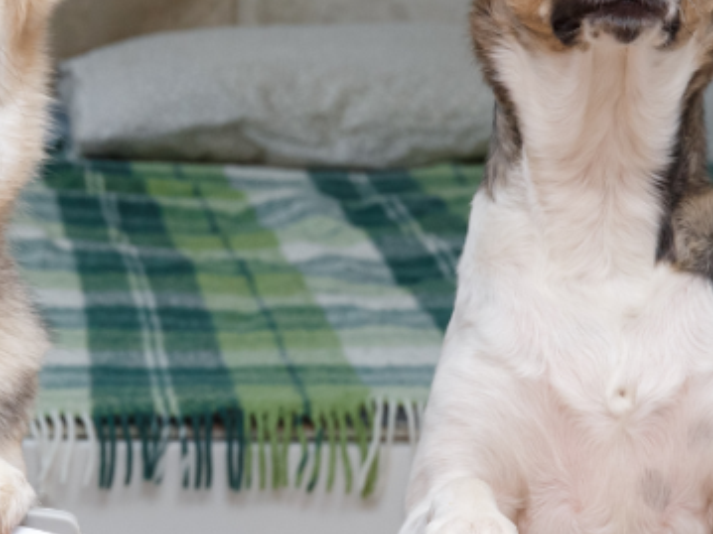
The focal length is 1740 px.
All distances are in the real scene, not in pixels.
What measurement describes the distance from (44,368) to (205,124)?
1575 mm

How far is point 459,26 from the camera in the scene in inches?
177

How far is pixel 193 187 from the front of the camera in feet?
12.2

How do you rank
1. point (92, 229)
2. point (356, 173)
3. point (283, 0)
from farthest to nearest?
point (283, 0) → point (356, 173) → point (92, 229)

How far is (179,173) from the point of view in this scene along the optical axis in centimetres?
383

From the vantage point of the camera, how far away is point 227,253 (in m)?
3.18

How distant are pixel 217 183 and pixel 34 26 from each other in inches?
82.0

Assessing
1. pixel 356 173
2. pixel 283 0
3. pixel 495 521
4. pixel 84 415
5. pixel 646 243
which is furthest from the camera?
pixel 283 0

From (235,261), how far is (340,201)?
57 cm

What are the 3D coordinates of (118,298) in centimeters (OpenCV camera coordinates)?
(-39, 5, 283)

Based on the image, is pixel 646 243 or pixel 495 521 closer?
pixel 495 521

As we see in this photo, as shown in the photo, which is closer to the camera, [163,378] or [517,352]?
[517,352]

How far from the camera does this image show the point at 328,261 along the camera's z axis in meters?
3.14

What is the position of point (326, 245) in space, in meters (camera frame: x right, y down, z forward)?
(-0.06, -0.04, 3.26)

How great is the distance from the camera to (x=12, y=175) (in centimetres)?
159

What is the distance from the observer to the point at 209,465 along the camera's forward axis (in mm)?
2268

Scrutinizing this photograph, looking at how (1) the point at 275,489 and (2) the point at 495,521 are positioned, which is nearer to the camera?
(2) the point at 495,521

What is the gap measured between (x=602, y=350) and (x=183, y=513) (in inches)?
33.5

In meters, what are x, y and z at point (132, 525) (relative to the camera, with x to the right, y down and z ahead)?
(-0.29, 0.34, 2.27)

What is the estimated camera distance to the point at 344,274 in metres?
3.05

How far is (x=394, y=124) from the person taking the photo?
3918 millimetres

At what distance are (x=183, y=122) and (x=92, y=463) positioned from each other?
5.79 feet

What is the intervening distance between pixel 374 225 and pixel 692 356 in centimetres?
186
